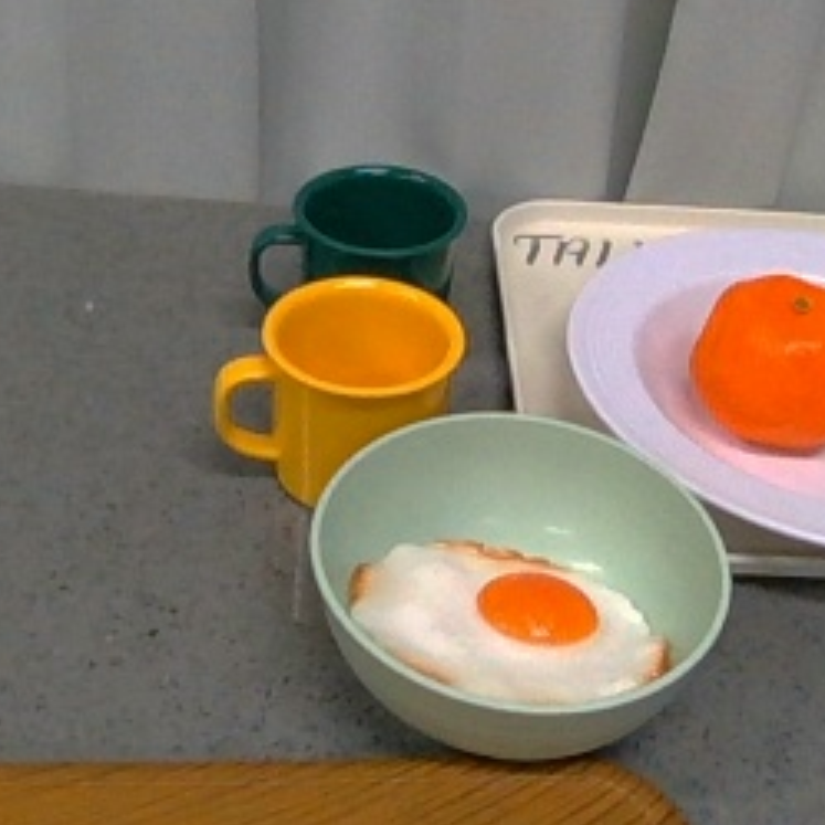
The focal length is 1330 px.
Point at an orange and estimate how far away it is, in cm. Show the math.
Pixel: (786, 349)
Edge pixels: (749, 438), (824, 286)
Apparent size = √((824 - 749)² + (438 - 286)²) = 169 px
Physical size ≈ 6.9 cm
Distance = focal length · physical size / apparent size = 1330 · 6.9 / 169 = 54.3 cm
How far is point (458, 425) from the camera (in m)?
0.475
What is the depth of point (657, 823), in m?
0.391
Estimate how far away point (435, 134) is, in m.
0.703
